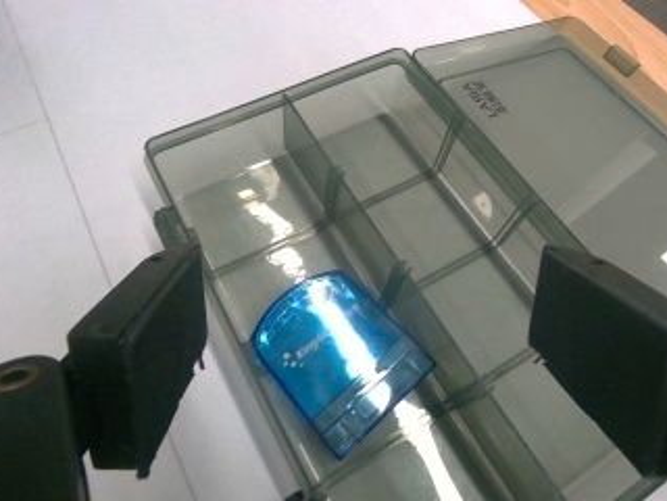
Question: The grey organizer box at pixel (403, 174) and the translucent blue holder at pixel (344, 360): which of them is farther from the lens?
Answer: grey organizer box

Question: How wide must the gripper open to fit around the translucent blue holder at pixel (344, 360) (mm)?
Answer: 56

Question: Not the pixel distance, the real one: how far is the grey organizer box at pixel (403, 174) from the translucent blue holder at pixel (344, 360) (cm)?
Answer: 10.9

